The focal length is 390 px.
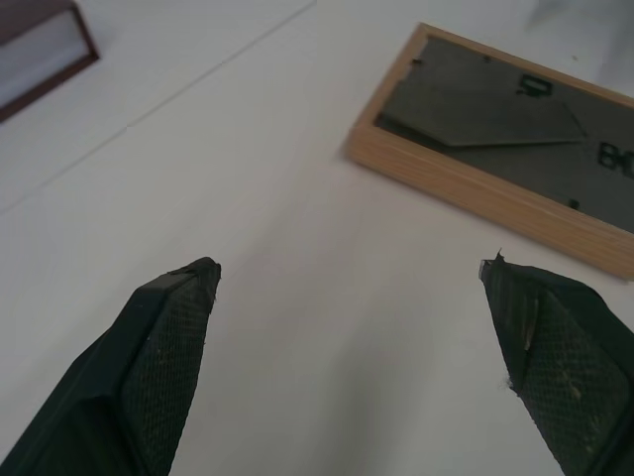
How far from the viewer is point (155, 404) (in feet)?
0.215

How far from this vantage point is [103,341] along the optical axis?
6.4cm

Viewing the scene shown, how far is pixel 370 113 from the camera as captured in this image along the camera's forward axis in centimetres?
23.4

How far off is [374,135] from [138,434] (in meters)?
0.198

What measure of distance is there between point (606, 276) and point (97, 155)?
31.1cm

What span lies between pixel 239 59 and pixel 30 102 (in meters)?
0.149

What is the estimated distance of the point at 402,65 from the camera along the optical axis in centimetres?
25.7

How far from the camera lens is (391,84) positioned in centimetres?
24.8

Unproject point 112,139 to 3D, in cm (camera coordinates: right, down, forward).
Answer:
(-13.5, -6.6, 25.4)

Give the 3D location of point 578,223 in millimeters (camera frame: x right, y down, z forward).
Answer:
(137, -8, 203)

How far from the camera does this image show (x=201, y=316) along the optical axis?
92mm

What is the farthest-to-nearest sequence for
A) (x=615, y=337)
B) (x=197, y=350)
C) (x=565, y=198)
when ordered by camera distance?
1. (x=565, y=198)
2. (x=197, y=350)
3. (x=615, y=337)

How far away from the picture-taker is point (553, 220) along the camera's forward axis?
20.7 centimetres

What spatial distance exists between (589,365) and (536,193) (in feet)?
0.565

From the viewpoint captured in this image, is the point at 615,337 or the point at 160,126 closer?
the point at 615,337

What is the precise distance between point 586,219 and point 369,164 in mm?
121

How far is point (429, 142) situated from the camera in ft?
0.738

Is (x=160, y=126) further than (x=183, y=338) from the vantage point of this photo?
Yes

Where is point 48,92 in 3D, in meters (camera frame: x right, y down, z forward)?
(-0.192, -0.104, 0.274)

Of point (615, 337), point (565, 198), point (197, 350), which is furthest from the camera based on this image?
point (565, 198)

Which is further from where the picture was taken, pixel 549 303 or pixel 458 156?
pixel 458 156

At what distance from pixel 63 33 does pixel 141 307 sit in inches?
11.70

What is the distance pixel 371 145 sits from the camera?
22.8cm
